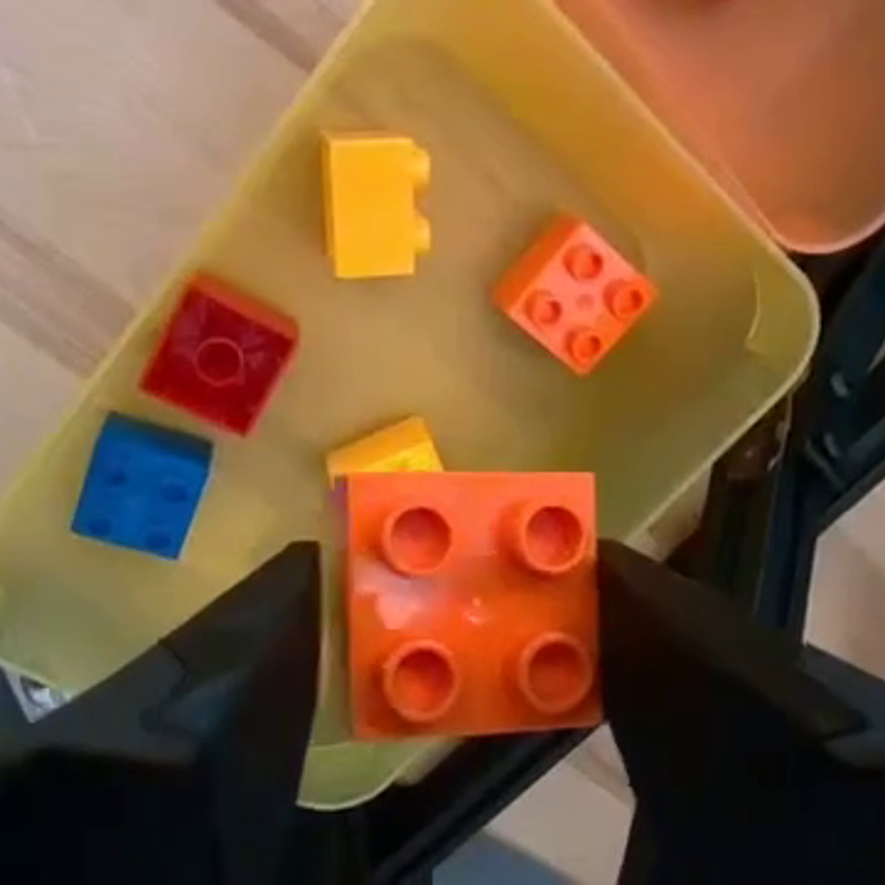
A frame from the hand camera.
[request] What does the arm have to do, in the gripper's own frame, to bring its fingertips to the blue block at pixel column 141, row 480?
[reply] In the gripper's frame, the offset from the fingertips to the blue block at pixel column 141, row 480 is 80 millimetres left, 32 millimetres down and 108 millimetres forward.
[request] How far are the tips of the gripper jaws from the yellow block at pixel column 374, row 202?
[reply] 109 millimetres, roughly.
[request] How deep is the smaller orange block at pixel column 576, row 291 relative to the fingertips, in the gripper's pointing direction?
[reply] Around 120 millimetres to go.
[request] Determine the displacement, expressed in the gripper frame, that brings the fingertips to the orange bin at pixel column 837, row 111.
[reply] About 114 millimetres right, 64 millimetres up and 145 millimetres forward.
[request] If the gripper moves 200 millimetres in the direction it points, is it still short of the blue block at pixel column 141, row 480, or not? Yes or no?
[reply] No.
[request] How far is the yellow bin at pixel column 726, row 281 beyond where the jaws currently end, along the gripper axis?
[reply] Around 113 millimetres to go.
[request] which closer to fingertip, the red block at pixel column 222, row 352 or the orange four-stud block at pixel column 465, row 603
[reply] It's the orange four-stud block that's closer.
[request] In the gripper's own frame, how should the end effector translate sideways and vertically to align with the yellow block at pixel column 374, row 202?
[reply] Aligning the claw with the yellow block at pixel column 374, row 202 in gripper coordinates takes 14 millimetres left and 42 millimetres up.
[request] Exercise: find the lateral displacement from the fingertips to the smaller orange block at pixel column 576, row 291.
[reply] Roughly 39 millimetres right.
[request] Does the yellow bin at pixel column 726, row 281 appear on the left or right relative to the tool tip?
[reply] The yellow bin at pixel column 726, row 281? right.
